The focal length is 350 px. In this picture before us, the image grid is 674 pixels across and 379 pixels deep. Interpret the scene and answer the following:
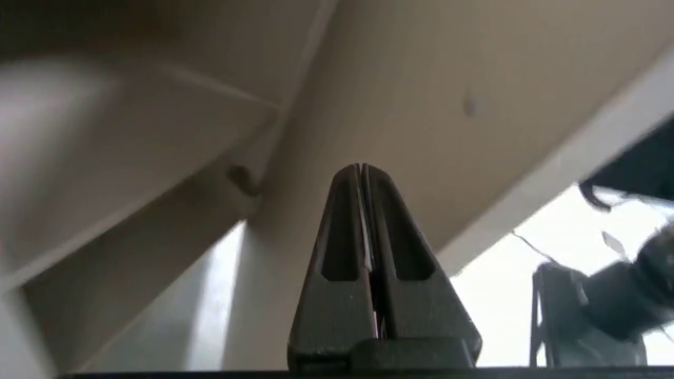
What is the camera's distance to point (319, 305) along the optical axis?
7.9 cm

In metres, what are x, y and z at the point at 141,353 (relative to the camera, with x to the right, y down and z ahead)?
(-0.356, 0.289, 0.621)

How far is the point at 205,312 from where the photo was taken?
2.348 feet

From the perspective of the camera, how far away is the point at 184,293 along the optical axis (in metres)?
0.722

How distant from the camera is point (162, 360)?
2.061ft

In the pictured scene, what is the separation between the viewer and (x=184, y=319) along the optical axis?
27.23 inches

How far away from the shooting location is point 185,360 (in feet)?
2.119

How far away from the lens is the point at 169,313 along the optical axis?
2.240 feet

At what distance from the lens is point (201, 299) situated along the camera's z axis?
2.395 feet

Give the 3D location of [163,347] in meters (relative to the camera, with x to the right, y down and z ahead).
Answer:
(-0.326, 0.289, 0.643)

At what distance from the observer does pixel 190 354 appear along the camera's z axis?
657 mm
